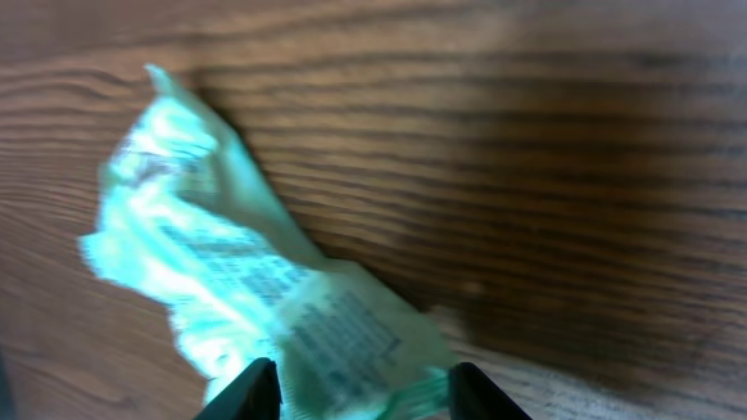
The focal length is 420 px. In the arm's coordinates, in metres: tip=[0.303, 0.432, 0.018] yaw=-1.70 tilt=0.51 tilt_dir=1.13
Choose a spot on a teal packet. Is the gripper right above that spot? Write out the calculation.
Teal packet: pixel (199, 242)
Spot straight below the gripper: (372, 382)
Error right in the picture ~ -0.052 m
Error up in the picture ~ 0.026 m
Picture right, in the arm's axes = (cos(yaw), sin(yaw)) = (cos(-1.70), sin(-1.70)) = (-0.129, -0.992)
Picture up, in the arm's axes = (-sin(yaw), cos(yaw)) = (0.992, -0.129)
Move = error right * picture right + error up * picture up = -0.052 * (-0.129, -0.992) + 0.026 * (0.992, -0.129) = (0.033, 0.048) m
Target = tip + move = (0.303, 0.432) + (0.033, 0.048) = (0.336, 0.480) m
Length of the move = sqrt(0.033**2 + 0.048**2) = 0.058 m
Lined up (within 0.02 m)? 0.058 >= 0.02, so no
